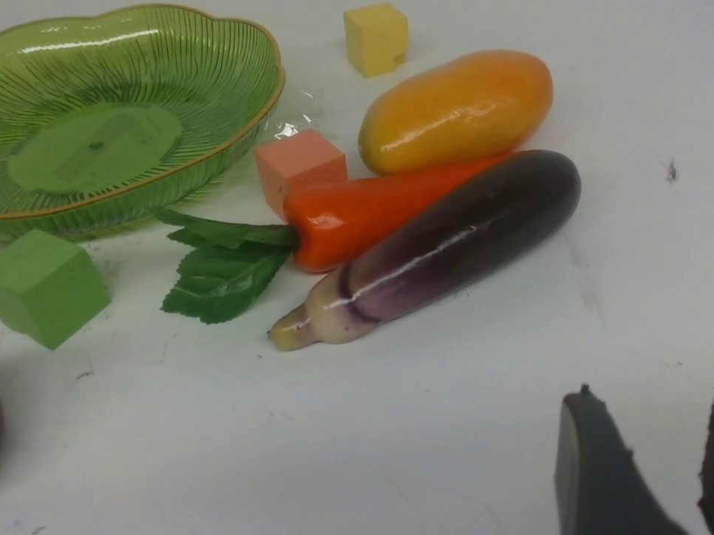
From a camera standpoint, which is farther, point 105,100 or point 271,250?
point 105,100

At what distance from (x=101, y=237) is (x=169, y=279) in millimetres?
58

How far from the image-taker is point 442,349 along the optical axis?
28.5 centimetres

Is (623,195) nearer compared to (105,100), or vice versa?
(623,195)

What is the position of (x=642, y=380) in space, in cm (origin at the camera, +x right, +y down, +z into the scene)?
(11.3, 4.5, 26.3)

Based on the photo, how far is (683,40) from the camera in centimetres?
48.2

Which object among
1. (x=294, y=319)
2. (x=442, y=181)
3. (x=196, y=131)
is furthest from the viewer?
(x=196, y=131)

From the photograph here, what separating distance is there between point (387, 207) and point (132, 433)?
146mm

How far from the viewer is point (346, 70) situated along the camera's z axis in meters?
0.498

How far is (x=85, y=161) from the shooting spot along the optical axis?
431 mm

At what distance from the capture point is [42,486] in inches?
10.08

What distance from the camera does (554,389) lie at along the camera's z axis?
263mm

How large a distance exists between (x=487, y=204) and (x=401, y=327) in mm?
67

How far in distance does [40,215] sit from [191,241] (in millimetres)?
79

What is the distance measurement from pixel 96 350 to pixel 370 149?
0.162 metres

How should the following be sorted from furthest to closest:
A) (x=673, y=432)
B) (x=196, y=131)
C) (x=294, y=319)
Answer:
1. (x=196, y=131)
2. (x=294, y=319)
3. (x=673, y=432)

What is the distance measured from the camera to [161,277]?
341 mm

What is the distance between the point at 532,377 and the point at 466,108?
0.151 m

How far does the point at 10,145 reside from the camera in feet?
1.488

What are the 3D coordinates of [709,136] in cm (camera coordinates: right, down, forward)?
(20.6, -7.7, 38.7)

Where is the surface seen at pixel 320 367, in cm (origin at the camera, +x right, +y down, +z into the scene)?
(-1.5, 4.2, 28.5)

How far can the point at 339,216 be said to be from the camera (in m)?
0.308
